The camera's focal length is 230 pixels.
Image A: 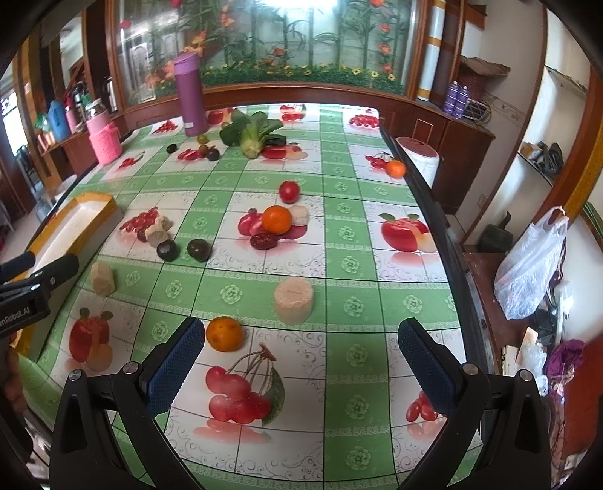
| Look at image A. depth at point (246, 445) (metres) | 0.135 |
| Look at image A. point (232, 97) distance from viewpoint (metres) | 1.020 |
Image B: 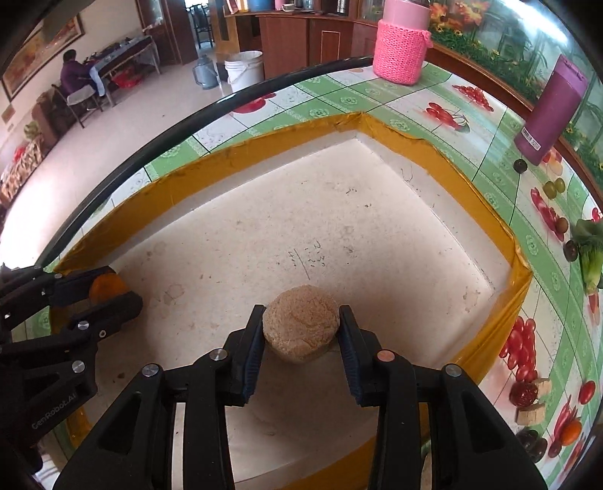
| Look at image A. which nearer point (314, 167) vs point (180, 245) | point (180, 245) |
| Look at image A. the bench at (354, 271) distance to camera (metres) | 0.250 |
